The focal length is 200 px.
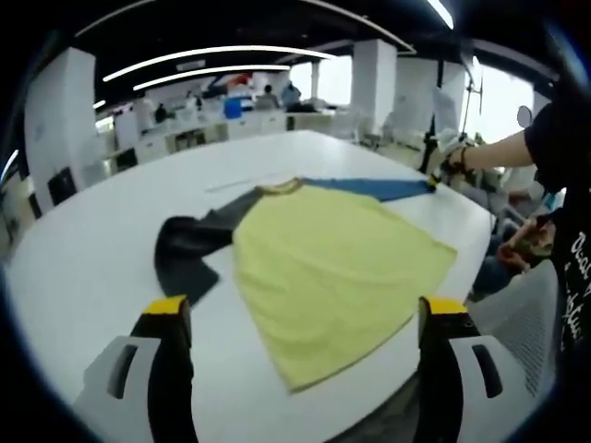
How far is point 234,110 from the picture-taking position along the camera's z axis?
2.08 m

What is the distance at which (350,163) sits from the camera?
2.264 feet

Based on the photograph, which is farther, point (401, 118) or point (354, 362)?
point (401, 118)

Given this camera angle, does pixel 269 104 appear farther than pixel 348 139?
Yes

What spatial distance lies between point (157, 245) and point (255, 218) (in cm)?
20.2

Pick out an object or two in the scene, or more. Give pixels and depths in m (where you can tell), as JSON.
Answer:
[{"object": "thin pale strip", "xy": [231, 185], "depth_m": 0.524}, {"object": "white table", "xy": [82, 248]}]

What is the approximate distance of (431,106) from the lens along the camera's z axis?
320.4cm

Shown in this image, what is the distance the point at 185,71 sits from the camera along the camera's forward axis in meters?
4.00

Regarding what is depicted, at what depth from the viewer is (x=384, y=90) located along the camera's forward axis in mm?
3386

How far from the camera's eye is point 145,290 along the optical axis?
224 millimetres

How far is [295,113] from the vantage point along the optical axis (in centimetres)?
248.9

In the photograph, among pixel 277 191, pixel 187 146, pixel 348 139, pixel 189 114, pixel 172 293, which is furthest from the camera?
pixel 187 146

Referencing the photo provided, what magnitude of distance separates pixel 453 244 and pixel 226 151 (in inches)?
35.37

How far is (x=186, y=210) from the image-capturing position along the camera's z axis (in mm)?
414

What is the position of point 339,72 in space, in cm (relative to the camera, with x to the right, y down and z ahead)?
(102.2, -405.3, 436.0)

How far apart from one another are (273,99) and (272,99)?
1.08 inches

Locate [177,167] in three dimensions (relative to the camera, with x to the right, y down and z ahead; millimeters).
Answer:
(-512, -201, 668)

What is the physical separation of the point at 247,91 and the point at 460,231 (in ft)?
22.05
